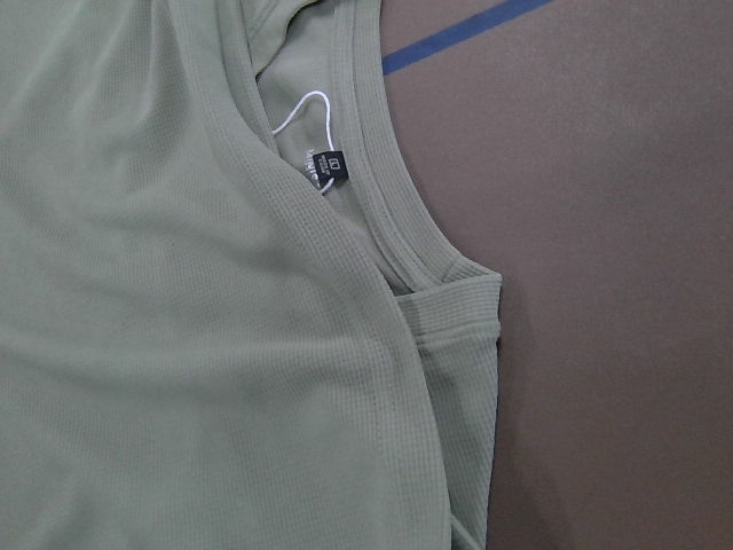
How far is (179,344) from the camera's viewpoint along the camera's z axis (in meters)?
0.26

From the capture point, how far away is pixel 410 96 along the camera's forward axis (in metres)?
0.25

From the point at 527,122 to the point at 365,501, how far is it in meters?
0.17

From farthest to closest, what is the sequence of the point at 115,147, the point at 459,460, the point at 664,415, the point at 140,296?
the point at 115,147 > the point at 140,296 > the point at 459,460 > the point at 664,415

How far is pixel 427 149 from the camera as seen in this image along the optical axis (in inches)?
9.52

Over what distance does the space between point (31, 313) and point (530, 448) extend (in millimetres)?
275

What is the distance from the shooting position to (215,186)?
270mm

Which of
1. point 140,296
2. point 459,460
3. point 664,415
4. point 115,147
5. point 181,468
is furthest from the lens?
point 115,147

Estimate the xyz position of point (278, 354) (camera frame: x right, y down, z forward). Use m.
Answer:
(-0.041, 0.037, 0.242)

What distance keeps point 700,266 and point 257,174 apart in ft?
0.60

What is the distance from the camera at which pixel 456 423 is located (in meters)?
0.21

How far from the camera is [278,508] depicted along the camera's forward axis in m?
0.23

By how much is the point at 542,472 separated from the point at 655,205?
0.364 feet

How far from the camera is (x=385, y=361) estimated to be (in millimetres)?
226

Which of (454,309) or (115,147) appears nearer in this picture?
(454,309)

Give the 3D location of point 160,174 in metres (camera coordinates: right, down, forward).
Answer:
(-0.111, -0.053, 0.285)

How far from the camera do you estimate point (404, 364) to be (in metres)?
0.22

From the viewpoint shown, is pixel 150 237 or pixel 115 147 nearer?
pixel 150 237

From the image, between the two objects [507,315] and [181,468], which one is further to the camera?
[181,468]

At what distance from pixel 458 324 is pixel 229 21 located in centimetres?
20.9

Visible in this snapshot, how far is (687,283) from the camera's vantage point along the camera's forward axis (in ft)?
0.64

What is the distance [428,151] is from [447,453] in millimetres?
131

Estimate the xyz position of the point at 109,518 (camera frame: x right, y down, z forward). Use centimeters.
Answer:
(-12.5, 11.9, 25.6)
